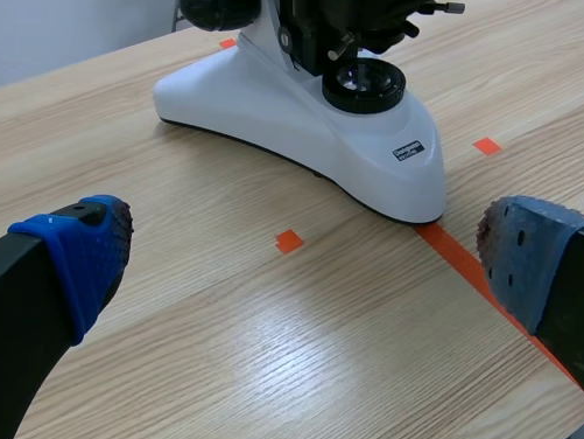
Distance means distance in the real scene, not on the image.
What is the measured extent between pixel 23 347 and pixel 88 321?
0.02 meters

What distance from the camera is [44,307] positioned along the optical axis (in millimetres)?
86

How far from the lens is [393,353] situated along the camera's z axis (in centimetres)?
29.8

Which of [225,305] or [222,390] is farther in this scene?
[225,305]

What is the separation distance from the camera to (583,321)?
0.09 metres

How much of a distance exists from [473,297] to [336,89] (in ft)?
0.59

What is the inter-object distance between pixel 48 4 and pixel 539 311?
5.072ft

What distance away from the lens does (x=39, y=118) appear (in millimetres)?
482

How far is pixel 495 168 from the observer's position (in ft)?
1.36

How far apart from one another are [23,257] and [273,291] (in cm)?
25.9

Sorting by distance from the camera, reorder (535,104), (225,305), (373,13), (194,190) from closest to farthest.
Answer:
(373,13) < (225,305) < (194,190) < (535,104)

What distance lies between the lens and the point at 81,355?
0.30 meters

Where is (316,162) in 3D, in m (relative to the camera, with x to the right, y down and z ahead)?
(0.020, -0.047, 0.383)

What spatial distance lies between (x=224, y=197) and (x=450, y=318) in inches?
7.99

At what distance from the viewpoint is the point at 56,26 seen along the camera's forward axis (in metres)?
1.32

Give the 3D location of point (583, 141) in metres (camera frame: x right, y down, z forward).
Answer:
(0.269, -0.072, 0.435)

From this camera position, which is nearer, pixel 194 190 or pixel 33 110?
pixel 194 190

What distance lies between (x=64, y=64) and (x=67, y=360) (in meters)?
1.36

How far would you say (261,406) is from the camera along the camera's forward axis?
0.28 meters

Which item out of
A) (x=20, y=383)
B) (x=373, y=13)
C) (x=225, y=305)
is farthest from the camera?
(x=225, y=305)

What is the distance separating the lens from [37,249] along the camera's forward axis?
8.3 centimetres

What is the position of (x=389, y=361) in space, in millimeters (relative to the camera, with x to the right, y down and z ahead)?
(62, 90, 295)

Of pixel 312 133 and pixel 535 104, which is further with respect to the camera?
pixel 535 104
